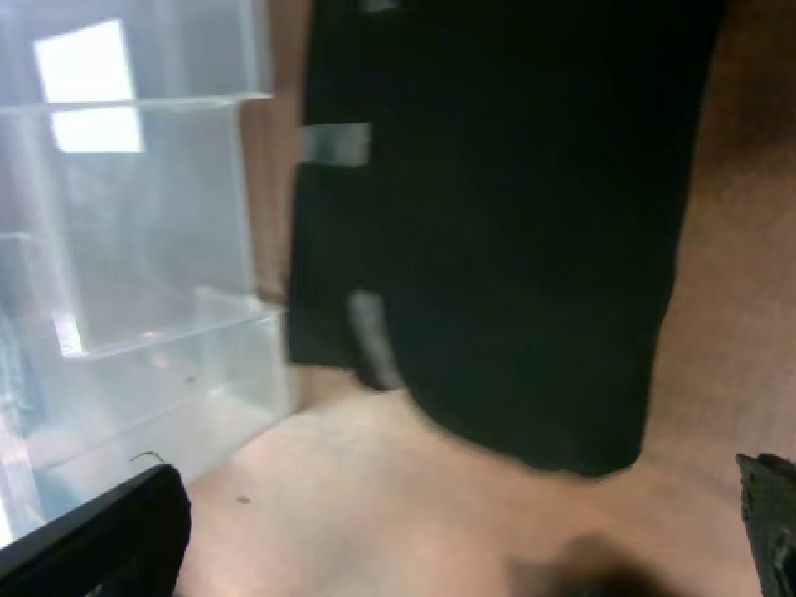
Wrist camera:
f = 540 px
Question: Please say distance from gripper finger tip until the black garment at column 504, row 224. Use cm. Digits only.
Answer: 7.4

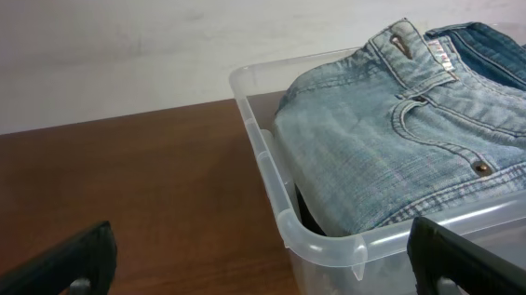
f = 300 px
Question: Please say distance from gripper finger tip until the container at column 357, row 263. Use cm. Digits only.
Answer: 7.0

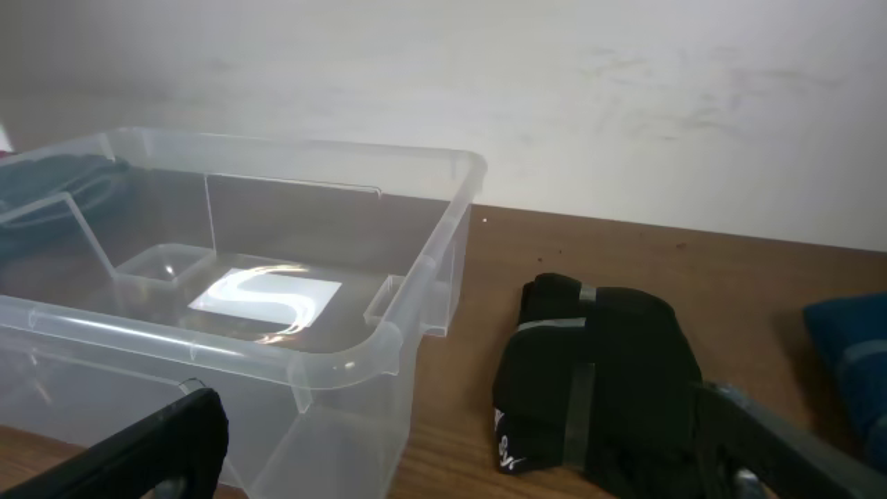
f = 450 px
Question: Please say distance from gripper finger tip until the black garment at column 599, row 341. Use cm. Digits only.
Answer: 23.5

